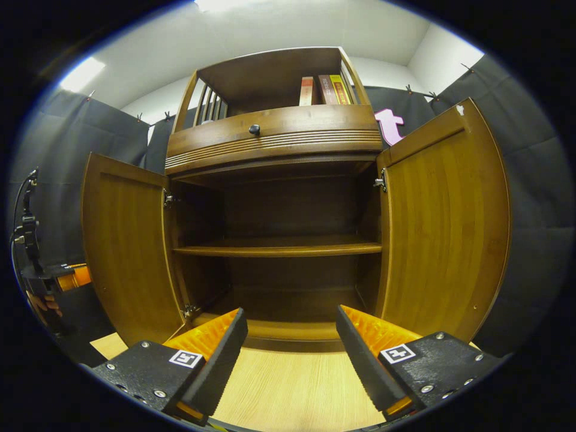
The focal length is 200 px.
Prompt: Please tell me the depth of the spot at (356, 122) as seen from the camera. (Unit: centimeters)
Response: ~38.9 cm

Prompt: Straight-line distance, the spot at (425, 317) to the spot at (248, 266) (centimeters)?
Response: ~76.4 cm

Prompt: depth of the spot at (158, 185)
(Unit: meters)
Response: ~0.438 m

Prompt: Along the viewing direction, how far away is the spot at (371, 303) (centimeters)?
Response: ~48.2 cm

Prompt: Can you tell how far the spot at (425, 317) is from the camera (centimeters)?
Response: ~20.1 cm

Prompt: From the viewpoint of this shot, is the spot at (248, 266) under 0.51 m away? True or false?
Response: false

